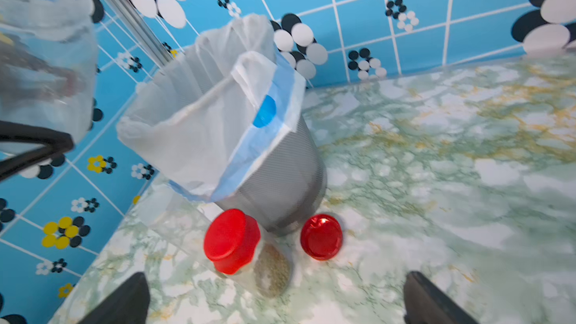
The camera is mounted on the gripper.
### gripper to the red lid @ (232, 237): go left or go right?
Left

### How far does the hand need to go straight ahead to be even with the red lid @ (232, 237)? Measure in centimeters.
16.7 centimeters

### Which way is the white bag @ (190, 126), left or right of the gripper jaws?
Left

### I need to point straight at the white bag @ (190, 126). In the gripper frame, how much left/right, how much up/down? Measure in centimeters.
Left 8.4 centimeters and down 2.4 centimeters

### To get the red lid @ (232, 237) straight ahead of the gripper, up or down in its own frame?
Down

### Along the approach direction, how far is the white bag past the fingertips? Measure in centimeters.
18.5 centimeters

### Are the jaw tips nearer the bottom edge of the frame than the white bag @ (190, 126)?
Yes

